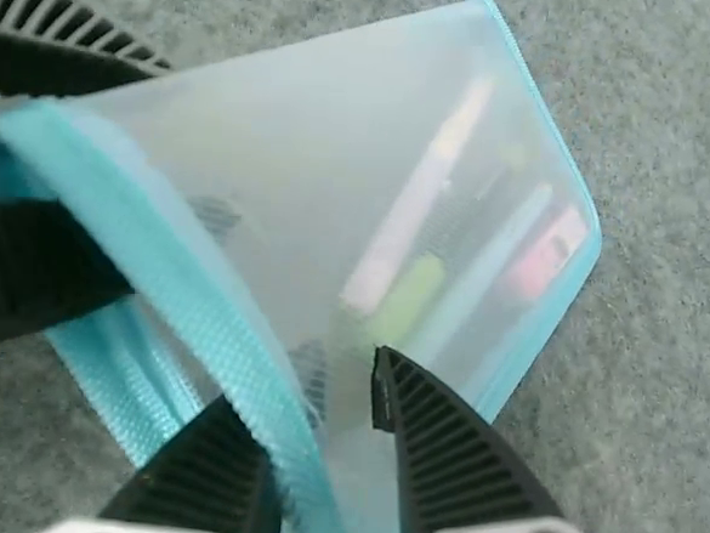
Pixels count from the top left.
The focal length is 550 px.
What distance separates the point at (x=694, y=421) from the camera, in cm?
24.5 cm
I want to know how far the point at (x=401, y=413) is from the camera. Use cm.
11.1 cm
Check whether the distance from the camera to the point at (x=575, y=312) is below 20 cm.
no
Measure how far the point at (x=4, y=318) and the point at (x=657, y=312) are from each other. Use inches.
10.1 in
